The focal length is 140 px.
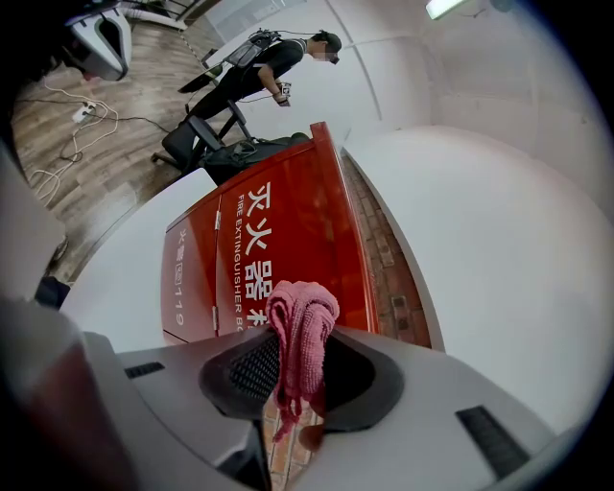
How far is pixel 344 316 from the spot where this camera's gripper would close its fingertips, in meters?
0.043

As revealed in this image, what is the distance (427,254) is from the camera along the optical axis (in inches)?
13.99

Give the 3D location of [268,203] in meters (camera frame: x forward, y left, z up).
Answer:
(0.187, 0.048, 0.065)

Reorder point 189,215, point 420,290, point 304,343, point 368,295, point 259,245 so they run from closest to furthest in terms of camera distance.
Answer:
point 304,343
point 368,295
point 259,245
point 189,215
point 420,290

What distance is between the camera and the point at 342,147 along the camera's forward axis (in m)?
2.069

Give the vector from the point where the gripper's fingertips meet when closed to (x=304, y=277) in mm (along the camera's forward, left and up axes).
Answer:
(35, -8, 27)

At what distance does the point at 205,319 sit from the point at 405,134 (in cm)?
256.0

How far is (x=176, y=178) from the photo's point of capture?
956mm

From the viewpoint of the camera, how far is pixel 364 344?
6.4 cm

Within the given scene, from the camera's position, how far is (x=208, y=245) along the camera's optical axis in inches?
9.09

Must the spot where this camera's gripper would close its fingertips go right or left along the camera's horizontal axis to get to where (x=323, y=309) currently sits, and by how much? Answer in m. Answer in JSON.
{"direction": "right", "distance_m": 0.020}

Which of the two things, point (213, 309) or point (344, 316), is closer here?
point (344, 316)

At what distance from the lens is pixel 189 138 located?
69.8 cm

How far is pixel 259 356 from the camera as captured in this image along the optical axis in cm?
6.9

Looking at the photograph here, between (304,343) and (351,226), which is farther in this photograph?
(351,226)

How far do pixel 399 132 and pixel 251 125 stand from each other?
2344 millimetres

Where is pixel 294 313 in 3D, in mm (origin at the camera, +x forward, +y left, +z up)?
(86, 6, -38)

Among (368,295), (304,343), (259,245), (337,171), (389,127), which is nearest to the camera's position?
(304,343)

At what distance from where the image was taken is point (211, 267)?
0.216 m

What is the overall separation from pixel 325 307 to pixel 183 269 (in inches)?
12.58

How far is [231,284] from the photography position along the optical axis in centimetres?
18.7

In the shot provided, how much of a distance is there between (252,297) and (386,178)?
0.945 metres

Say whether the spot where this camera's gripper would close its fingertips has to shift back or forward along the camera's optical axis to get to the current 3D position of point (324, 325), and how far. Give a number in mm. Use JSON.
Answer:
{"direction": "back", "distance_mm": 23}

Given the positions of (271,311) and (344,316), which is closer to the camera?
(271,311)

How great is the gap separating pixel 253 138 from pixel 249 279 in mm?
1335

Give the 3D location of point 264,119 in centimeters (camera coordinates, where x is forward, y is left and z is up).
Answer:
(183.3, 63.9, 215.7)

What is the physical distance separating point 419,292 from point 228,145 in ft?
8.355
